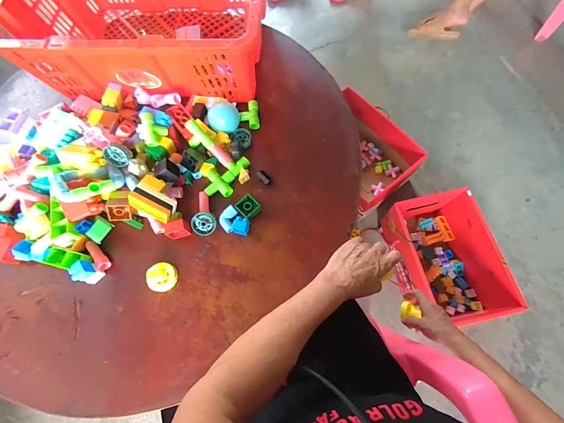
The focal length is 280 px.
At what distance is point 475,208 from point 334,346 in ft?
2.14

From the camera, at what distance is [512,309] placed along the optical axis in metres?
0.74

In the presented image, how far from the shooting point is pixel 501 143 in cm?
111.9

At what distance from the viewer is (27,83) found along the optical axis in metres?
0.66

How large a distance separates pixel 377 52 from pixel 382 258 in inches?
51.12

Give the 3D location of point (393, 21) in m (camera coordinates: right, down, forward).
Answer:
(0.572, -0.970, 1.396)

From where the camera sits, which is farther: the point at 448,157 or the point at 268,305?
the point at 448,157

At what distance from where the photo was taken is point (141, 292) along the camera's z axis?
0.46 m

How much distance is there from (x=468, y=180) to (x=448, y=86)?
530 mm

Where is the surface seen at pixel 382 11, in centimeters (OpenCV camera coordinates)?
(60.2, -119.9, 164.5)

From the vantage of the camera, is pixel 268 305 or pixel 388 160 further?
pixel 388 160

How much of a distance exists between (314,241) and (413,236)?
0.68m

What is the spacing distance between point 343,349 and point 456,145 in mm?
1082

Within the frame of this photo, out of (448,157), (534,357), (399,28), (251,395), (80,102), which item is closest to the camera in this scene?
(251,395)

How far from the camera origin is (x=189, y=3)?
69.0cm

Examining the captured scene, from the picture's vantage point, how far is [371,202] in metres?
0.98

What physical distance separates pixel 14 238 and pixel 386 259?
607 millimetres

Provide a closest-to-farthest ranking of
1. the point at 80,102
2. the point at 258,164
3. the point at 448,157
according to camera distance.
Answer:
the point at 258,164, the point at 80,102, the point at 448,157

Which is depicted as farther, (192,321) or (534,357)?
(534,357)

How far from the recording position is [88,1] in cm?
68.7

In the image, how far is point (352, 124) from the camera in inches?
20.93

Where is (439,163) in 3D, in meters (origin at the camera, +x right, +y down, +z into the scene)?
(0.658, -0.200, 1.142)

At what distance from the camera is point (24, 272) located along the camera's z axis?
0.49 metres
